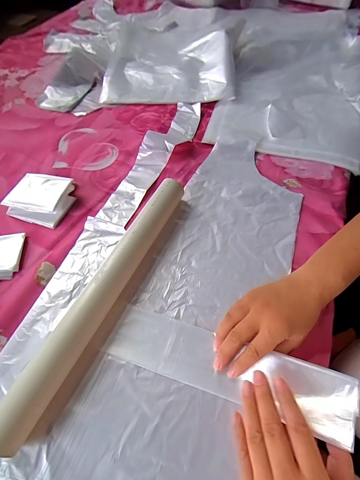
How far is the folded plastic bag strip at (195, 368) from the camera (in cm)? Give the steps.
Endpoints: (119, 321), (355, 416)
Physical size ≈ 27.9 cm
Apparent size = √((355 − 119)² + (416 − 321)²) = 254 px
Focal length ≈ 240 px
Distance from the camera = focal length × physical size / apparent size = 240 × 27.9 / 254 = 26.4 cm
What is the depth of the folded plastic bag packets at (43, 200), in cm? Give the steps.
Endpoints: (2, 200), (76, 200)
Physical size ≈ 11.8 cm
Apparent size = 76 − 2 = 74 px
Distance from the camera = focal length × physical size / apparent size = 240 × 11.8 / 74 = 38.3 cm
